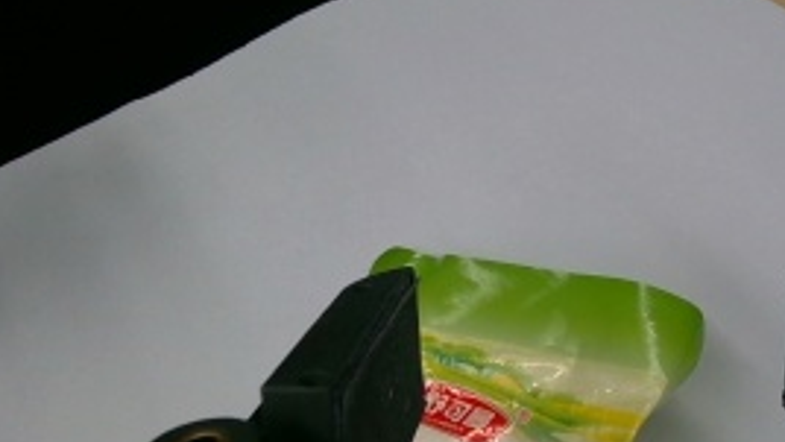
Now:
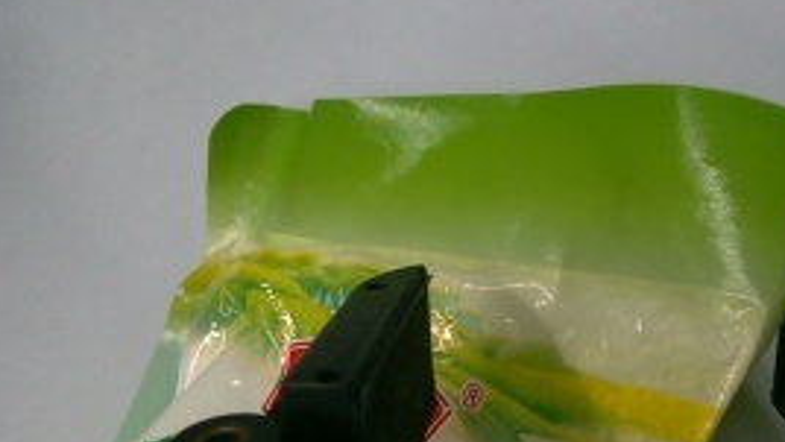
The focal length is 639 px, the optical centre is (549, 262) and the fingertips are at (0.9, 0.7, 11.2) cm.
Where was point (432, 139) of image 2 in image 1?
[508, 285]
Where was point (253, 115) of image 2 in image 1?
[401, 253]
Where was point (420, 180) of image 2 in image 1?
[499, 305]
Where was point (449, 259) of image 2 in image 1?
[517, 348]
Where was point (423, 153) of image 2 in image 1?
[501, 292]
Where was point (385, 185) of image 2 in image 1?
[478, 305]
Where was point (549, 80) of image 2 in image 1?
[570, 258]
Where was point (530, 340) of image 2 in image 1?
[558, 390]
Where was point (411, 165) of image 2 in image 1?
[494, 297]
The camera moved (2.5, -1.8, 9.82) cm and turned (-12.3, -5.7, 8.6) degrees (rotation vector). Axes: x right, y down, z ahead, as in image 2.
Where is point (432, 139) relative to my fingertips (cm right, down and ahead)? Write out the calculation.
In image 1: (508, 285)
Lens distortion: small
Without the rotation = (508, 285) rotated by (12.3, 5.7, -8.6) degrees = (565, 148)
Shift in x = 565 - 432 = 133 px
Pixels from centre = 565 - 549 = 16 px
Depth = (focal length * move right - pixels from centre * move ahead) / shift = (639 * 2.5 - 16 * 9.82) / 133 = (1597.5 - 157.12) / 133 = 1440.38 / 133 = 10.8 cm
Right of the camera = (x - centre x) * depth / focal length = (432 - 549) * 10.8 / 639 = -2.0 cm
Down from the camera = (y - centre y) * depth / focal length = (139 - 262) * 10.8 / 639 = -2.1 cm
From the fingertips = (right, down, depth) - fingertips = (-2.0, -2.1, 10.8) - (0.9, 0.7, 11.2) = (-2.9, -2.8, -0.4) cm
Between the fingers? no
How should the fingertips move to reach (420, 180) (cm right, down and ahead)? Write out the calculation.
In image 1: (499, 305)
Lens distortion: small
Without the rotation = (499, 305) rotated by (12.3, 5.7, -8.6) degrees = (559, 170)
Shift in x = 559 - 420 = 139 px
Pixels from centre = 559 - 549 = 10 px
Depth = (focal length * move right - pixels from centre * move ahead) / shift = (639 * 2.5 - 10 * 9.82) / 139 = (1597.5 - 98.2) / 139 = 1499.3 / 139 = 10.8 cm
Right of the camera = (x - centre x) * depth / focal length = (420 - 549) * 10.8 / 639 = -2.2 cm
Down from the camera = (y - centre y) * depth / focal length = (180 - 262) * 10.8 / 639 = -1.4 cm
From the fingertips = (right, down, depth) - fingertips = (-2.2, -1.4, 10.8) - (0.9, 0.7, 11.2) = (-3.1, -2.1, -0.4) cm
Between the fingers? no
